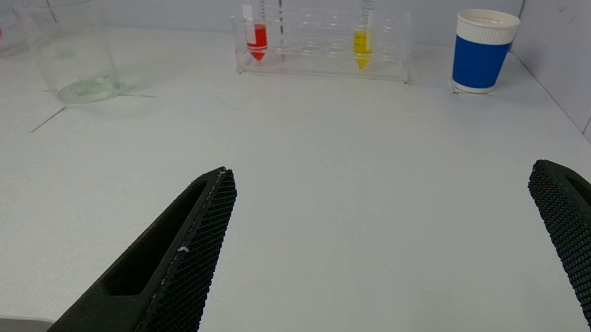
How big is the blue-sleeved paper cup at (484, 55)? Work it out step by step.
True span ~ 11.0 cm
Opposite edges: (481, 92), (489, 10)
Apparent span = sqrt((489 - 481)**2 + (92 - 10)**2) = 82 px
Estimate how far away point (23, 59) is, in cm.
53.6
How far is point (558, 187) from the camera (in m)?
0.108
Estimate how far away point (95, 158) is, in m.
0.360
